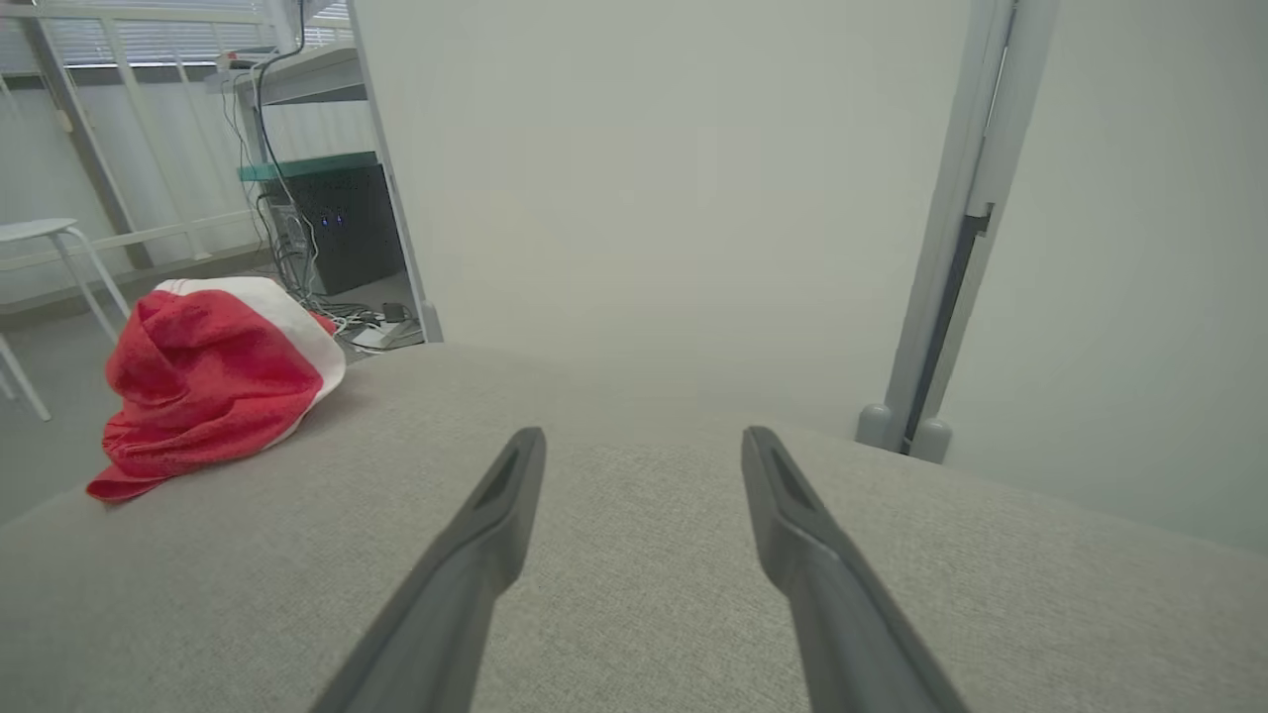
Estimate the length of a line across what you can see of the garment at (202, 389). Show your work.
True span ~ 14.6 cm
Opposite edges: (164, 282), (228, 459)
Apparent span = sqrt((228 - 164)**2 + (459 - 282)**2) = 188 px
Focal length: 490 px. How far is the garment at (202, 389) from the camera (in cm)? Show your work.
Depth = focal length * true span / apparent span = 490 * 14.6 / 188 = 38.1 cm
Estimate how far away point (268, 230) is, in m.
1.791
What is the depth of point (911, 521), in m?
0.299
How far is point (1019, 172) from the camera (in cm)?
48.0
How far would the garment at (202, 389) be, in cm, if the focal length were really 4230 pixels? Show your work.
Depth = focal length * true span / apparent span = 4230 * 14.6 / 188 = 328.5 cm
